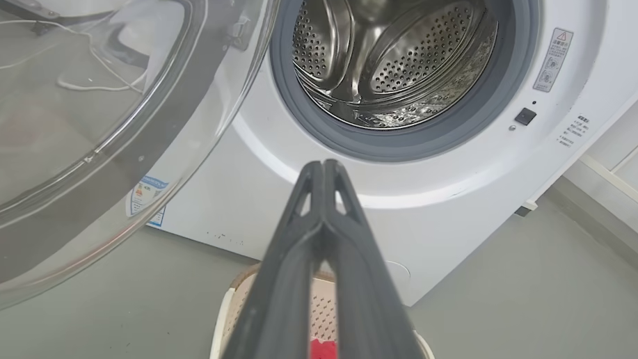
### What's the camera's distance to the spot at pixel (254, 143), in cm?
approximately 51.8 cm

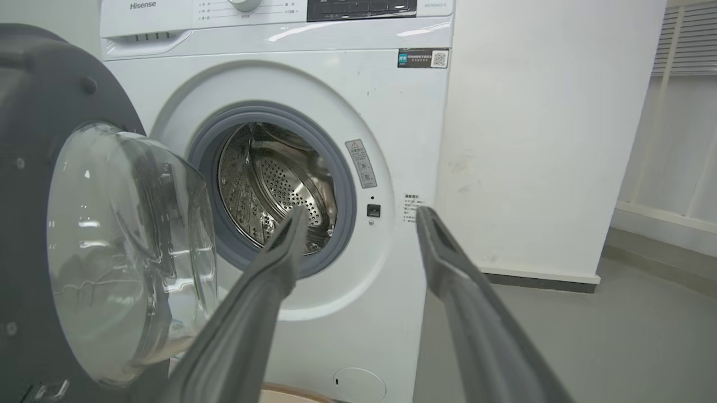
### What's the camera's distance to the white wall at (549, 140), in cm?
approximately 89.9 cm

